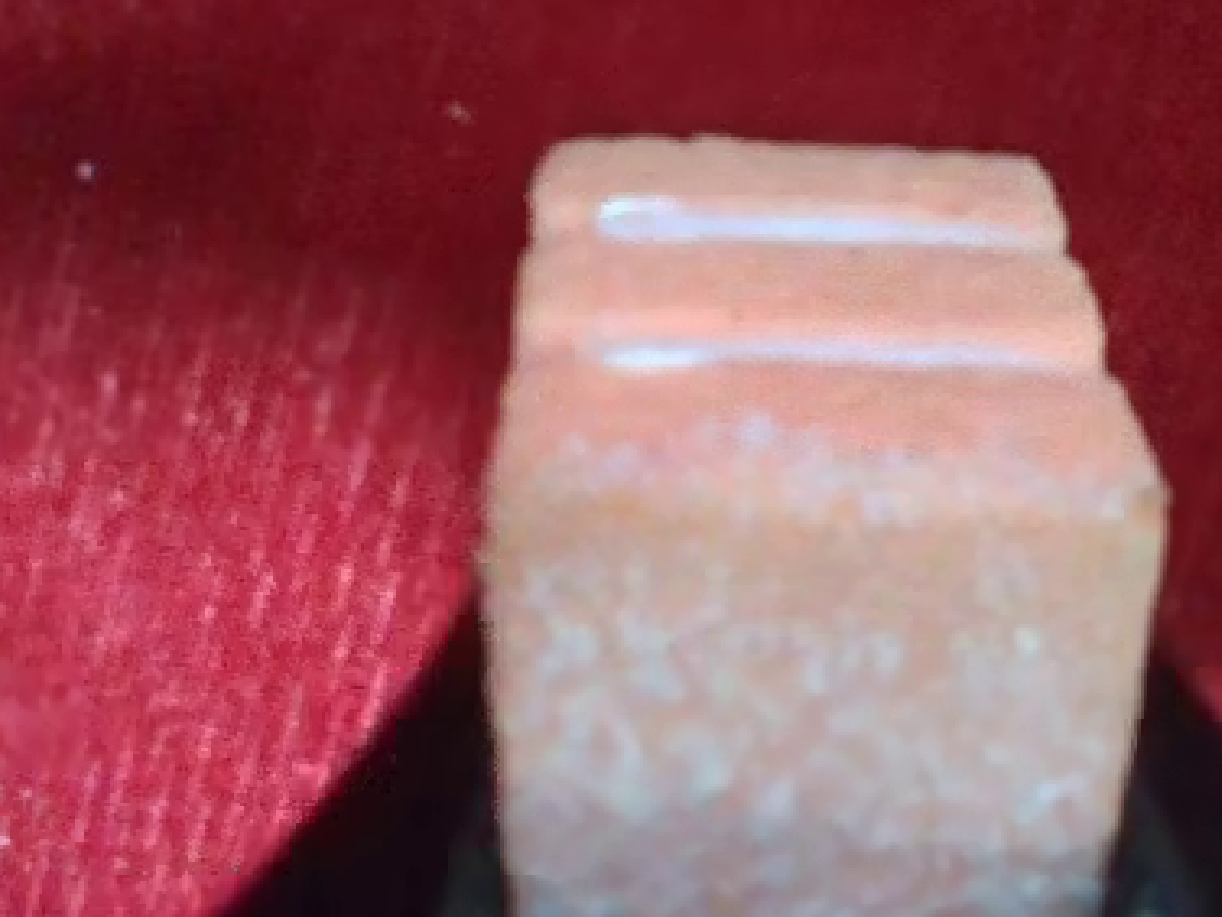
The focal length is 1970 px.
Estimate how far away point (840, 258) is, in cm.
9.5
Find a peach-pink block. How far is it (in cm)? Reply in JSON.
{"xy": [807, 557], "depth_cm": 7.8}
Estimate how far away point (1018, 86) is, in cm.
11.0
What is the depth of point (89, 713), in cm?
12.6
